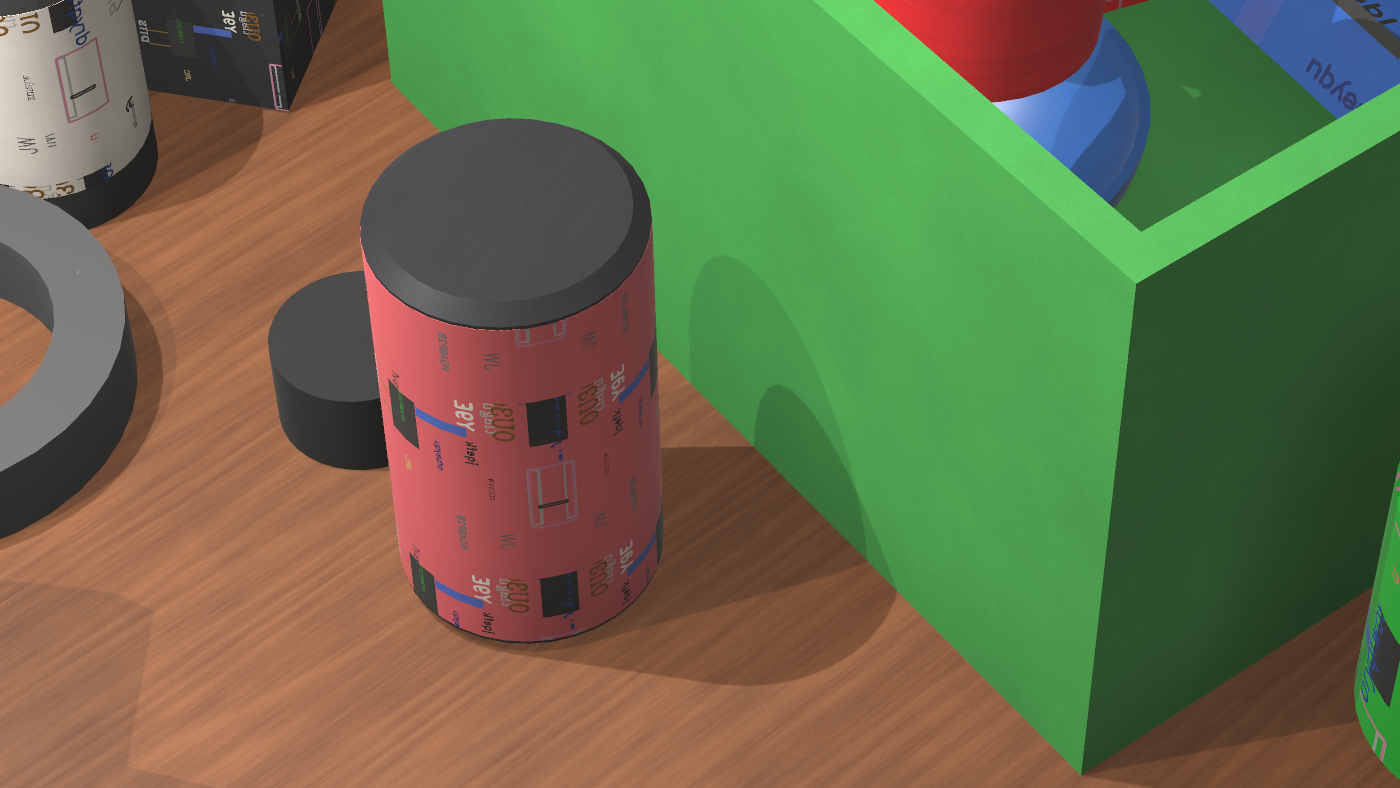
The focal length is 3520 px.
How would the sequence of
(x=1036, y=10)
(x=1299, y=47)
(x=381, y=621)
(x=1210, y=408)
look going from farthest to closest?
(x=1299, y=47), (x=381, y=621), (x=1036, y=10), (x=1210, y=408)

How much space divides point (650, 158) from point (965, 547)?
12.9cm

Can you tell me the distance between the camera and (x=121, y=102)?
94.1 cm

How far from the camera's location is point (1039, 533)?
2.607 ft

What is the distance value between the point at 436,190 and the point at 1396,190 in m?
0.213

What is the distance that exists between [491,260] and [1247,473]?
0.578ft

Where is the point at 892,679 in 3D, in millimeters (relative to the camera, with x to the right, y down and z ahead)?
(47, 69, 855)

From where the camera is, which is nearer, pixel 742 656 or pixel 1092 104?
pixel 742 656

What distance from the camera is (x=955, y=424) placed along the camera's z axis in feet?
2.638

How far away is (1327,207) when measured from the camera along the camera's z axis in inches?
29.03

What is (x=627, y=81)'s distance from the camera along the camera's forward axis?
0.865 metres

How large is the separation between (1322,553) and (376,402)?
23.7cm

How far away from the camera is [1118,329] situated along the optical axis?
722 millimetres

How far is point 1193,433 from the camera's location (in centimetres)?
76.3

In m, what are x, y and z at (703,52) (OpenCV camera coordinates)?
(0.001, -0.080, 0.823)

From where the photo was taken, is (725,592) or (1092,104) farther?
(1092,104)

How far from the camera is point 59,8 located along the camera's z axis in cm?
90.3

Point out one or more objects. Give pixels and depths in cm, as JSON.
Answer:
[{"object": "can", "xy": [518, 376], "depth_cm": 78.6}]
